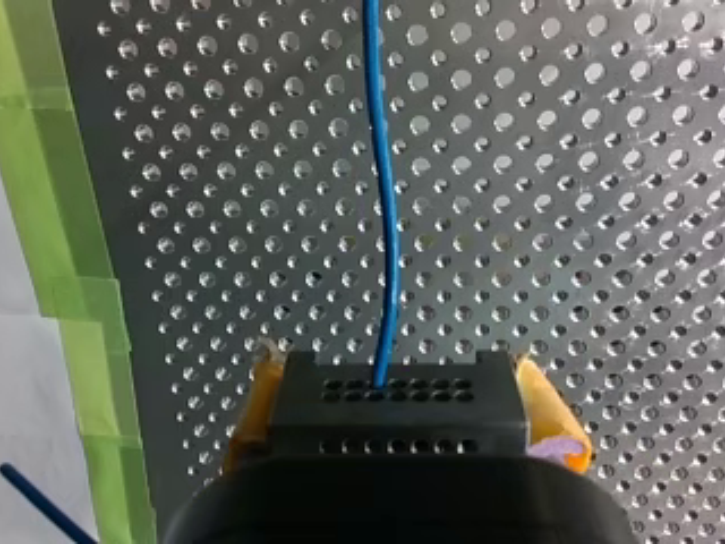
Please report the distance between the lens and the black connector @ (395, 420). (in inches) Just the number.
4.2
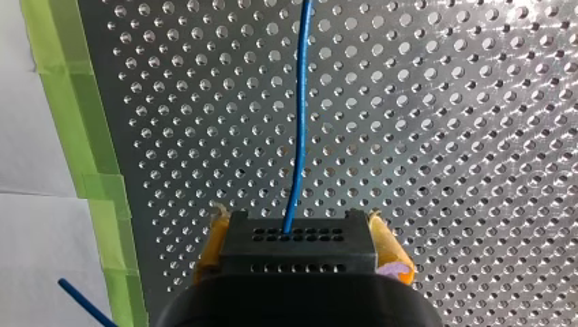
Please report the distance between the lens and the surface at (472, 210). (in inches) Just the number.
14.2
